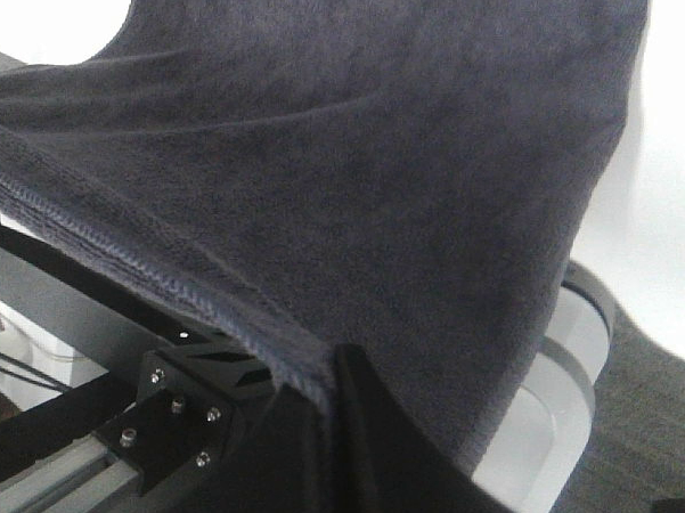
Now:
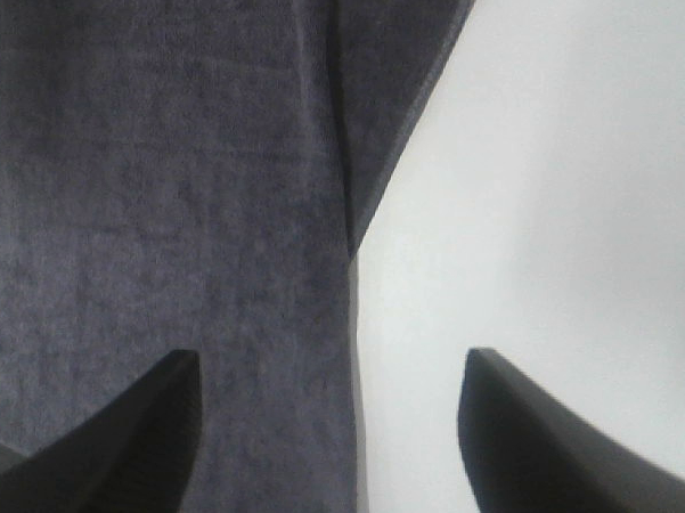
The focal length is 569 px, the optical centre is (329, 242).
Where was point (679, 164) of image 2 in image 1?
out of view
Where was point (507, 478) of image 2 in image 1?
on the gripper
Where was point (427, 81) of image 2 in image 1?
out of view
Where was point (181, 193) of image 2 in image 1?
out of view
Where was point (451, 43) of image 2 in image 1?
out of view
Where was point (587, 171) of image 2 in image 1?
out of view
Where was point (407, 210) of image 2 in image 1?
out of view
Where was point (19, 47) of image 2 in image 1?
out of view
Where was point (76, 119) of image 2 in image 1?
out of view
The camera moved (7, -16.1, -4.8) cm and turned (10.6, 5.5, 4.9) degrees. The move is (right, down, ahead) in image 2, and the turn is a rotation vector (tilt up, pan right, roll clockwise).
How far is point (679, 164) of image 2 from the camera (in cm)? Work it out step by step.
Same point in image 1: out of view, so can't triangulate
Depth by eye ≈ 24.9 cm
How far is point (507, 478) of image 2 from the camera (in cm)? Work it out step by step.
Same point in image 1: it moves with the camera, so can't triangulate
Depth by eye ≈ 9.5 cm
